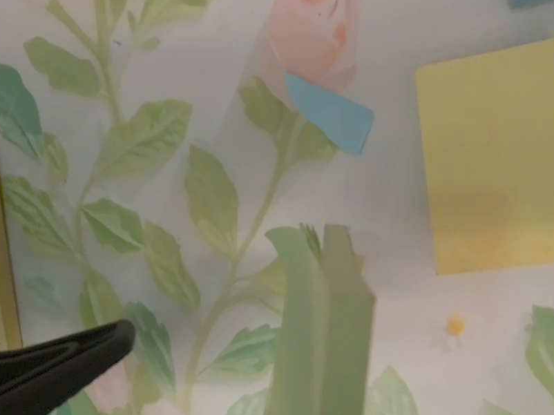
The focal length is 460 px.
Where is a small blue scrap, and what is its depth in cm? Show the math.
Location: (339, 117)
Opposite edges: (292, 101), (368, 134)
Span in pixels = sqrt((368 - 292)^2 + (134 - 101)^2) = 83 px
Physical span ≈ 3.7 cm
Distance from the camera = focal length * physical span / span in pixels = 460 * 3.7 / 83 = 20.5 cm
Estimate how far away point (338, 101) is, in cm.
20.2
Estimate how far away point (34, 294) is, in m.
0.260
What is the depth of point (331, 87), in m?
0.202
